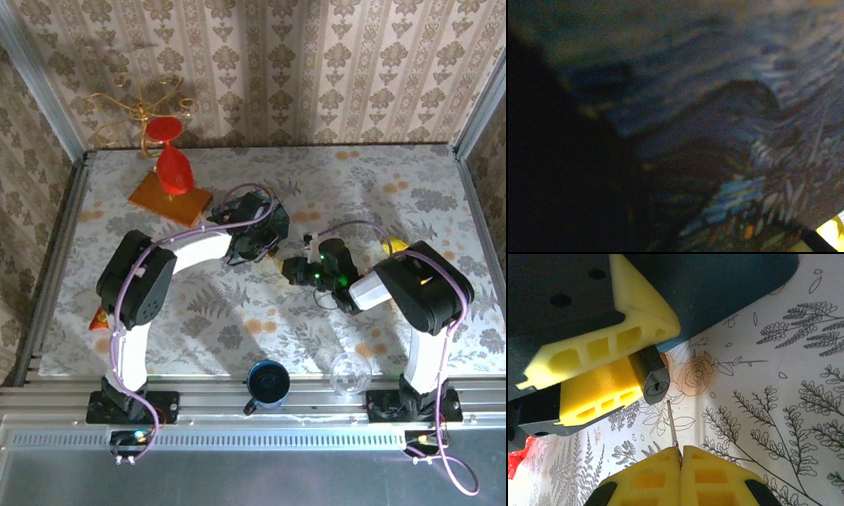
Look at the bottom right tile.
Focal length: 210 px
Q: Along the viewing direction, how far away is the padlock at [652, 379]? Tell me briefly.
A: Along the camera's viewing axis, the padlock at [652, 379] is 8.5 cm out.
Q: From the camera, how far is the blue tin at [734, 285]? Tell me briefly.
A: The distance between the lens and the blue tin at [734, 285] is 10.4 cm.
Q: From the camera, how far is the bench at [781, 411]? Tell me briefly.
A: From the viewpoint of this photo, the bench at [781, 411] is 8.7 cm away.
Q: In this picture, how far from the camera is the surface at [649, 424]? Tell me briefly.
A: From the viewpoint of this photo, the surface at [649, 424] is 14.8 cm away.
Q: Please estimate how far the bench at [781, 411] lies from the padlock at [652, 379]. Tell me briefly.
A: The bench at [781, 411] and the padlock at [652, 379] sit about 5.7 cm from each other.
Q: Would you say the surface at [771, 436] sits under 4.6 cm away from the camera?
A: no
